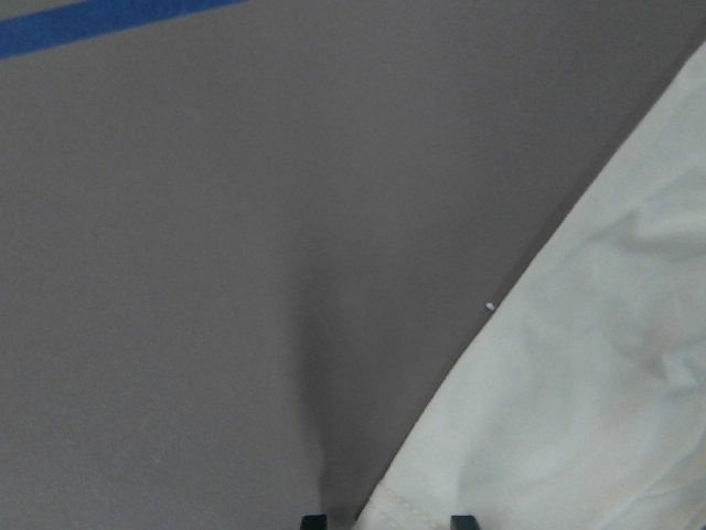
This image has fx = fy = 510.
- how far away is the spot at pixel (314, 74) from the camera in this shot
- Roughly 14.8 centimeters from the viewpoint.
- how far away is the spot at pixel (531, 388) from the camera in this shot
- Roughly 16.0 centimeters from the viewpoint.
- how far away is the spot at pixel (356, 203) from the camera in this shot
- Roughly 15.2 centimeters from the viewpoint.
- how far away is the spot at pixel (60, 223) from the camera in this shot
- Roughly 14.3 centimeters from the viewpoint.
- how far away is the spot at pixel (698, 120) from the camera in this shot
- Roughly 16.0 centimeters from the viewpoint.
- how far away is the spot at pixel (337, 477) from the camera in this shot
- Roughly 15.7 centimeters from the viewpoint.
